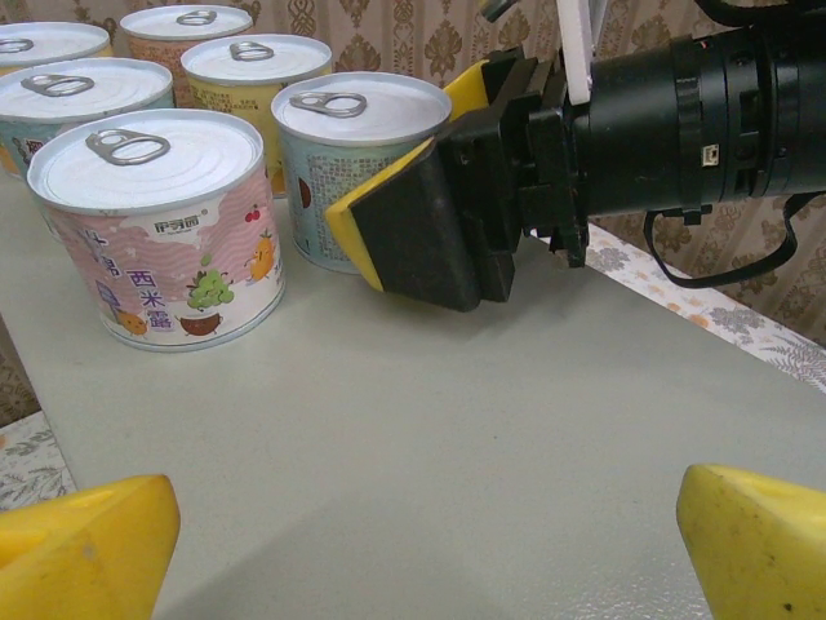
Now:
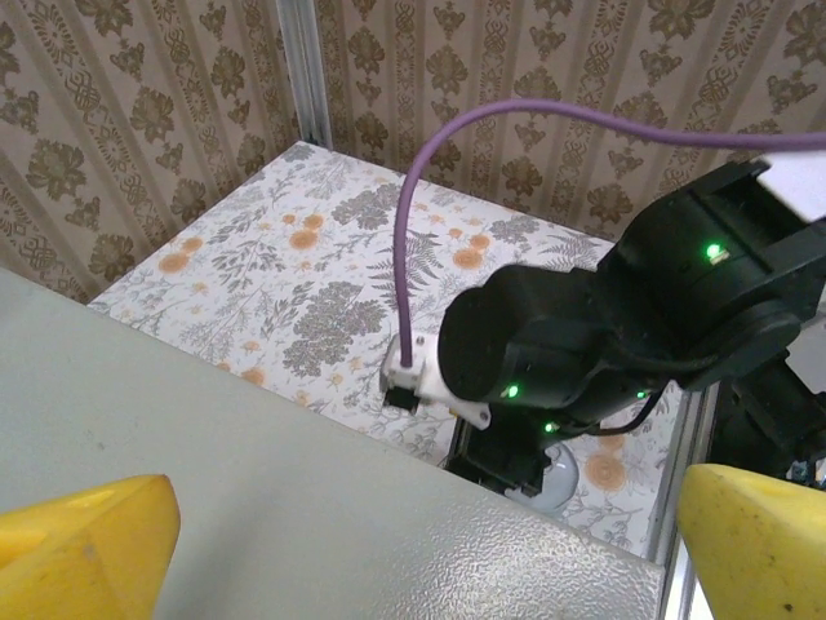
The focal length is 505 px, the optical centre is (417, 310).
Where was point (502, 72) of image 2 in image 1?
hidden
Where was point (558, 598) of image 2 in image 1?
out of view
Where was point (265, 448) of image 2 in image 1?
[693, 353]
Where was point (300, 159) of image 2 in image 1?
hidden
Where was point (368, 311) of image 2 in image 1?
hidden
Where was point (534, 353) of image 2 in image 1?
moved
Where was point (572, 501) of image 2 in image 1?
hidden
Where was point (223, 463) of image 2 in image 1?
[662, 353]
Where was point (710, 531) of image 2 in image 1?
on the gripper
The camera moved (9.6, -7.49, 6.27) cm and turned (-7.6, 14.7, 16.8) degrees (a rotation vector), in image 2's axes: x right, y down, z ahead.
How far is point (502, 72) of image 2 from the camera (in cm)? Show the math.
Match in image 1: hidden, so can't triangulate
Depth ≈ 70.0 cm
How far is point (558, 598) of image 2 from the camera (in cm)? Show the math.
Match in image 1: out of view, so can't triangulate
Depth ≈ 12.2 cm
